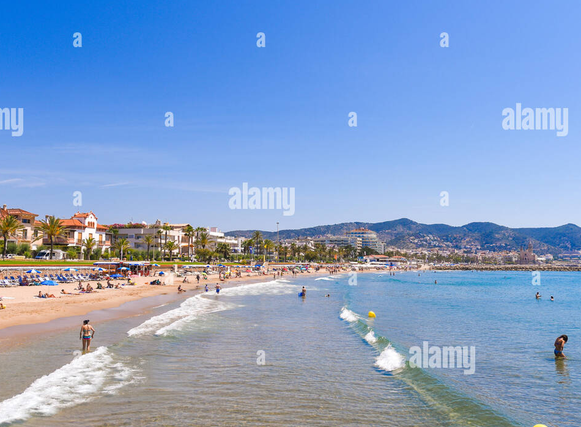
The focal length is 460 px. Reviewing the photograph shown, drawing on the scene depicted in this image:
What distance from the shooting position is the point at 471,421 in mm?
12531

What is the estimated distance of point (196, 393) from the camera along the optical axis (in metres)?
13.5

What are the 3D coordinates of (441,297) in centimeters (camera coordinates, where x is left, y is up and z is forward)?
(-1951, -1091, 6095)

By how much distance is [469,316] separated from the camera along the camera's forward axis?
3927cm

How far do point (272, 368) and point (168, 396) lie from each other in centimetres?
513

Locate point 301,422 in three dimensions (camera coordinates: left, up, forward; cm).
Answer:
(-27, -523, 1143)

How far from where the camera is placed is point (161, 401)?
41.2ft

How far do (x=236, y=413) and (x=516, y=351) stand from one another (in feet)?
56.2

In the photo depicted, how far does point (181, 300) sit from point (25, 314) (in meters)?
17.0

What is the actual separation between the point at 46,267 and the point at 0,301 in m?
28.2

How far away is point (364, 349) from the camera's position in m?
22.6

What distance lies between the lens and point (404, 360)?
19.9m

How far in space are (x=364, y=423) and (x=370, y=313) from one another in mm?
26352

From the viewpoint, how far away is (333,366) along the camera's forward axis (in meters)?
18.3

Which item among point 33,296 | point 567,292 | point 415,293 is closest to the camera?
point 33,296

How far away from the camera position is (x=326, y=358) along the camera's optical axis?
1978 centimetres

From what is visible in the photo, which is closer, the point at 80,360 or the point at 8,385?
the point at 8,385

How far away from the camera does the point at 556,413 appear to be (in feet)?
44.3

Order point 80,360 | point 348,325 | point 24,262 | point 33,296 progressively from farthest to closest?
1. point 24,262
2. point 33,296
3. point 348,325
4. point 80,360

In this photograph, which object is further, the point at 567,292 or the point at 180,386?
the point at 567,292

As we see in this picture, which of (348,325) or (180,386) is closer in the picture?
(180,386)

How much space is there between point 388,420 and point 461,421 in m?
2.02

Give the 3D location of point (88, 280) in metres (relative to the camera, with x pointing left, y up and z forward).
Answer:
(25.12, -8.29, 55.73)
